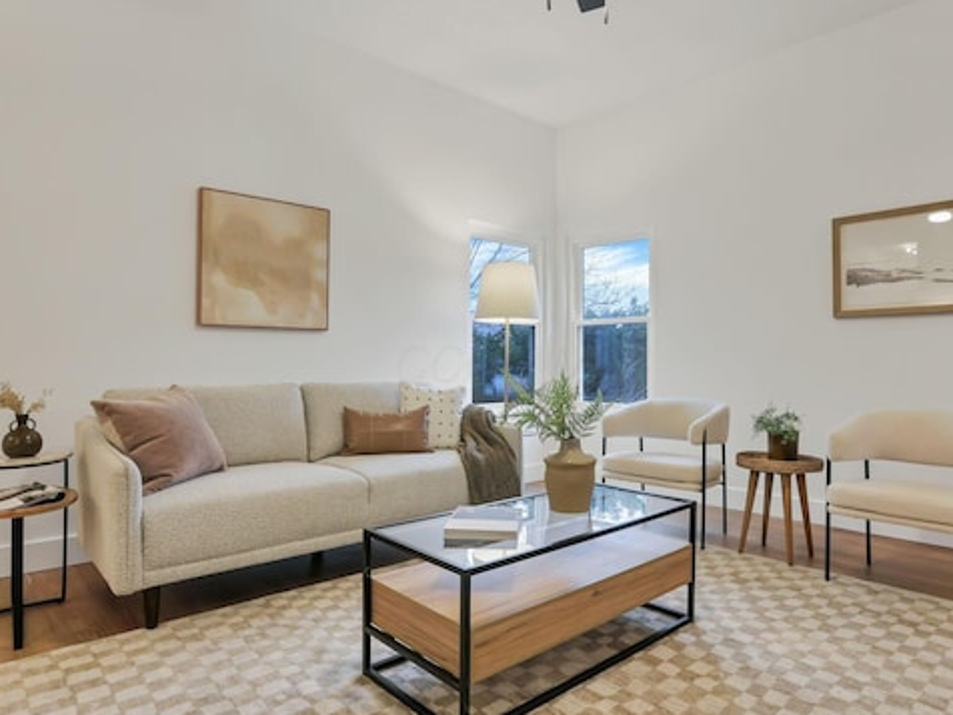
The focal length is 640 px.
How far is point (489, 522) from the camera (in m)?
2.135
